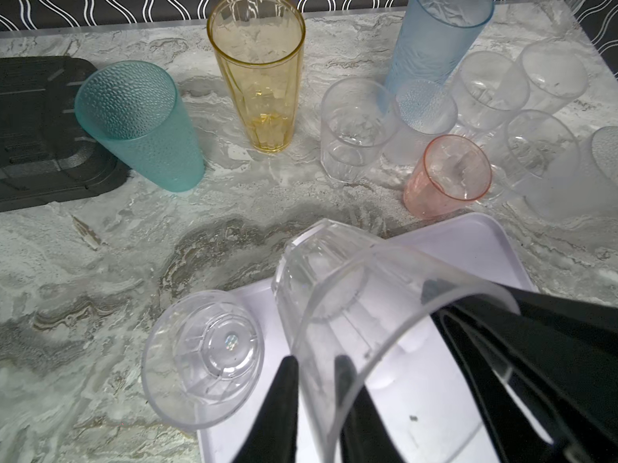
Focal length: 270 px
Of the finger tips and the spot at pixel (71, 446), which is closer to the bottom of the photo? The spot at pixel (71, 446).
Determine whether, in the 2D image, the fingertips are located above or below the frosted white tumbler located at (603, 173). Below.
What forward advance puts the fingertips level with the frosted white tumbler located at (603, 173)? 8.4 in.
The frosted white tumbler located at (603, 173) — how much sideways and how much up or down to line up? Right: 11.9 in and up: 0.2 in.
